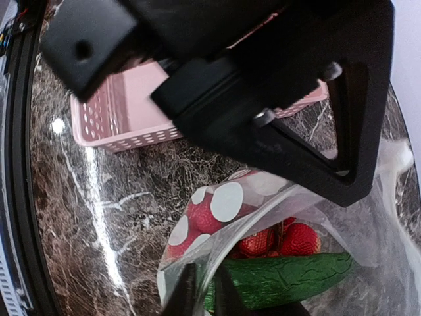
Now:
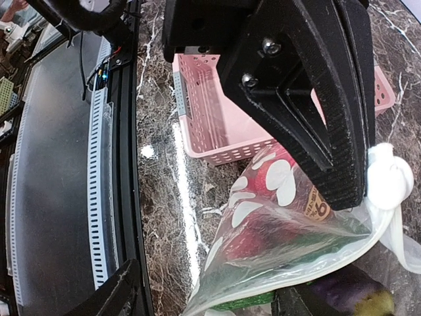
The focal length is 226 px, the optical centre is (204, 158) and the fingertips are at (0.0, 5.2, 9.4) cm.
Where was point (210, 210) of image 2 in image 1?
[109, 204]
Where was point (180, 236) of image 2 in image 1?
[78, 234]
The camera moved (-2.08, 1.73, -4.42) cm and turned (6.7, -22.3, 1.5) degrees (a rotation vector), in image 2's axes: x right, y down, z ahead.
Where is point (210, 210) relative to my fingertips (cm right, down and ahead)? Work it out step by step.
In image 1: (109, 204)
Lens distortion: too large to triangulate
Estimated depth ≈ 33.7 cm
Right of the camera ≈ 1.0 cm
Down from the camera ≈ 7.9 cm
From the fingertips = (right, down, depth) - fingertips = (1.0, 7.9, 33.7) - (0.0, 5.2, 9.4) = (1.0, 2.7, 24.3) cm
Would closing now pinch that exact spot? no
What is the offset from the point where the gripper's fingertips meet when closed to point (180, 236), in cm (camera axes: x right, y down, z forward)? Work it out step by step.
In image 1: (78, 234)
Lens distortion: too large to triangulate
Estimated depth ≈ 33.7 cm
Right of the camera ≈ -3.7 cm
Down from the camera ≈ 12.2 cm
From the fingertips = (right, down, depth) - fingertips = (-3.7, 12.2, 33.7) - (0.0, 5.2, 9.4) = (-3.7, 7.0, 24.3) cm
Would closing now pinch that exact spot? no
